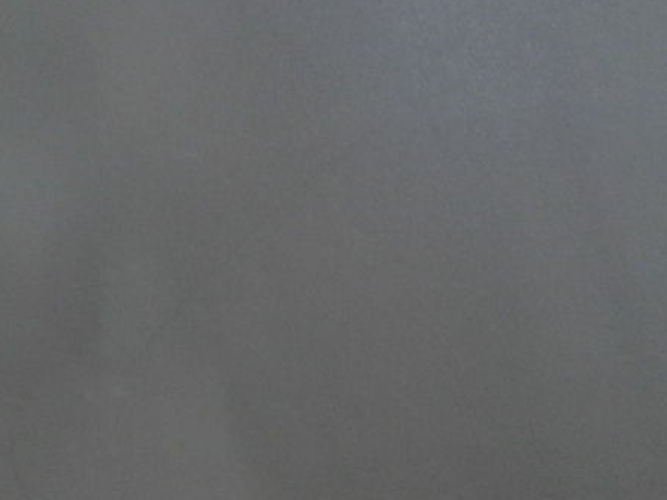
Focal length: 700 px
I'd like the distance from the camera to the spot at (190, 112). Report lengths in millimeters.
Close to 297 millimetres.

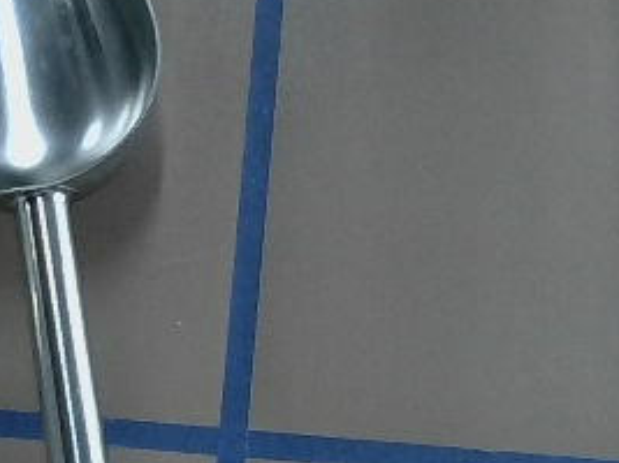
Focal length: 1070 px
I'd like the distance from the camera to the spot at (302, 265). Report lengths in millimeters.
Close to 388 millimetres.

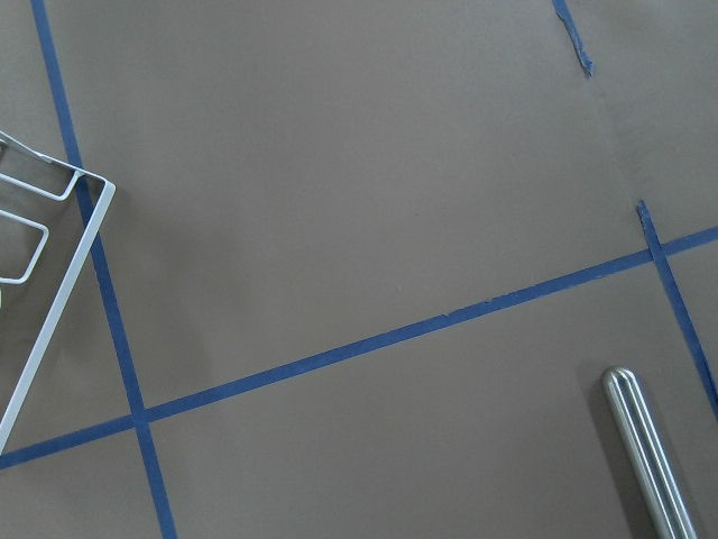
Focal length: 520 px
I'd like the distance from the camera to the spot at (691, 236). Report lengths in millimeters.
Close to 395 millimetres.

